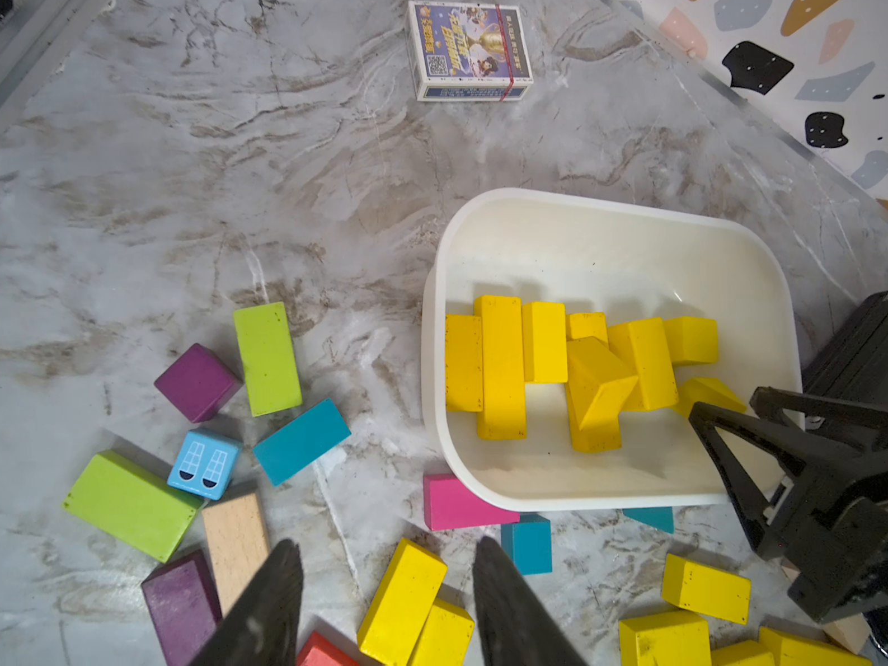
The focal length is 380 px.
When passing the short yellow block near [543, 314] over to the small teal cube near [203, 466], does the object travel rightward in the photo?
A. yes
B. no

B. no

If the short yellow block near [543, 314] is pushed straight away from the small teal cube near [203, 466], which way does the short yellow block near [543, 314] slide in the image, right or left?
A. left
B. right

B. right

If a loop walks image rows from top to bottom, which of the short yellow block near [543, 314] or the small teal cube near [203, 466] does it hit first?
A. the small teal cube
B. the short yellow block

B. the short yellow block

